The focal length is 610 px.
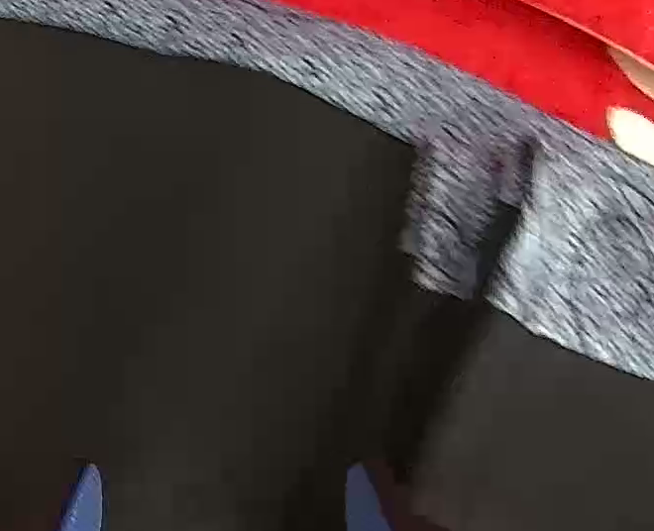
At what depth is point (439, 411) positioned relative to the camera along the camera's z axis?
20.6 cm

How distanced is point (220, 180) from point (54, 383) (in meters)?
0.10

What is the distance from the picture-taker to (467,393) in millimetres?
208

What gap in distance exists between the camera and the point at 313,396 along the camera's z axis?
204mm

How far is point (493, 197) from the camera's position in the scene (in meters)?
0.22

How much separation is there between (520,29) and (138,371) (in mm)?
214

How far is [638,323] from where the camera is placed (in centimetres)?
22.3

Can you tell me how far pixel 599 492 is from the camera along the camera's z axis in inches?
8.21

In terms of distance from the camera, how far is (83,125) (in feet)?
0.72

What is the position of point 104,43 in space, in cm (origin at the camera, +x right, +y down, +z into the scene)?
(-8.7, -9.2, 22.5)

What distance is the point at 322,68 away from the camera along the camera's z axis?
0.748 feet

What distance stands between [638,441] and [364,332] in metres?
0.12

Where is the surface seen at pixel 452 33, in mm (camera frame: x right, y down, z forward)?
(56, -100, 246)

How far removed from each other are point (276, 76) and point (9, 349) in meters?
0.14

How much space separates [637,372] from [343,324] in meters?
0.12

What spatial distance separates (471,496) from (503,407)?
0.110 feet

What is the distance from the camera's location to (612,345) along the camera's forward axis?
0.22 meters

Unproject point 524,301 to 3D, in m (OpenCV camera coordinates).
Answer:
(0.073, 0.012, 0.215)
